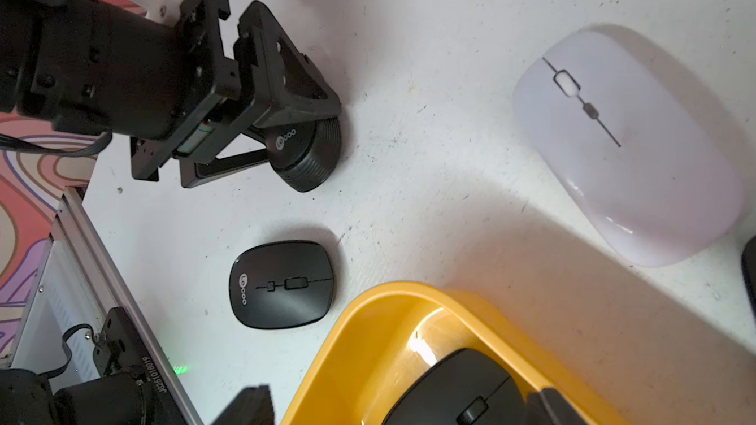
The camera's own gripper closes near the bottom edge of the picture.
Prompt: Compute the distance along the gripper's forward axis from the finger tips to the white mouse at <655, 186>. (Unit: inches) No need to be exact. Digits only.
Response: 4

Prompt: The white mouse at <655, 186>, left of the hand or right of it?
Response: right

